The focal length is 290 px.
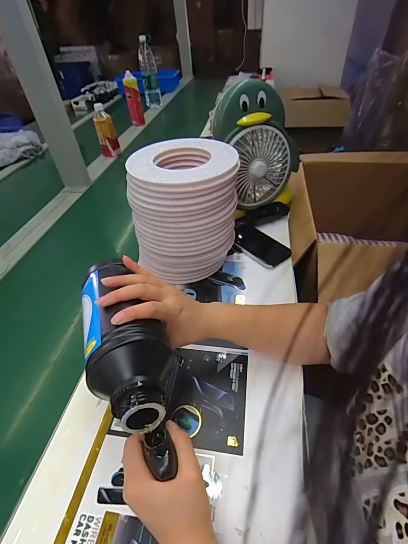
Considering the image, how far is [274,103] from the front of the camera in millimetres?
626

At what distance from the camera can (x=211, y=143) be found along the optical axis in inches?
21.57

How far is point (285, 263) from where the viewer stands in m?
0.602

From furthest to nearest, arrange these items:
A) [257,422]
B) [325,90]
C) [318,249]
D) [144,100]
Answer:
[325,90], [144,100], [318,249], [257,422]

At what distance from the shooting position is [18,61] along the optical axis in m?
0.737

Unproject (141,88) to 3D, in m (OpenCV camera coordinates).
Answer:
(-0.369, -1.082, 1.694)

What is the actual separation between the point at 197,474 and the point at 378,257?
481mm

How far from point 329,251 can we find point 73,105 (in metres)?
1.854

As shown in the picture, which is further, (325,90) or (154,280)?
(325,90)

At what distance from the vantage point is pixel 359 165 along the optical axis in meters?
0.831

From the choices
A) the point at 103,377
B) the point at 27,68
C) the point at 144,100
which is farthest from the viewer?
the point at 144,100

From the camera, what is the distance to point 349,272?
0.564 meters

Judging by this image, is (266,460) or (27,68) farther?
(27,68)

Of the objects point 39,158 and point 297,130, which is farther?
point 297,130

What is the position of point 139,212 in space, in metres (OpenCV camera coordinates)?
(-0.109, -0.101, 0.487)

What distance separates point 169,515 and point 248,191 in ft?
2.333

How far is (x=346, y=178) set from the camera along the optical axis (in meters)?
0.871

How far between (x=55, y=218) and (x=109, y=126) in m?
0.473

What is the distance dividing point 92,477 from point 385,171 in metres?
0.987

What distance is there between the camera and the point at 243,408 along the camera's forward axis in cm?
40.7

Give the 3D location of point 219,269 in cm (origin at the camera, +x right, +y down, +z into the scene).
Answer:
(3.2, -0.5, 61.1)

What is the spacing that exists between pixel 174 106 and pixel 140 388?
198.6cm

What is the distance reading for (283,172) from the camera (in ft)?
2.413
